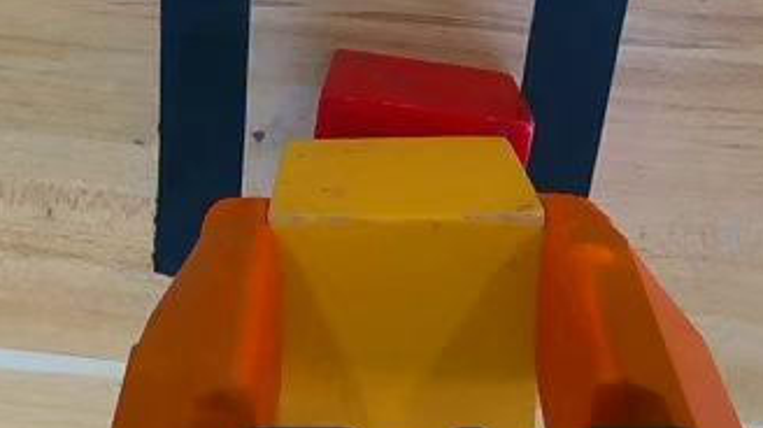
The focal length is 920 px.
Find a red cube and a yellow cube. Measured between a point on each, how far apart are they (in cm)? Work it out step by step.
Red cube: pixel (422, 96), depth ≈ 17.4 cm
Yellow cube: pixel (405, 280), depth ≈ 13.7 cm
Difference in the image plane ≈ 3.1 cm
Depth difference = 17.4 - 13.7 = 3.7 cm
Total distance = √(difference in the image plane² + depth difference²) = √(3.1² + 3.7²) = 4.8 cm
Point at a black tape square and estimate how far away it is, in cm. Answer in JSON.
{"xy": [205, 22], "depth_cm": 20.3}
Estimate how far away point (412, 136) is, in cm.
16.8
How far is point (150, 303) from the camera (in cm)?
22.9
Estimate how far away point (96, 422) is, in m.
0.243
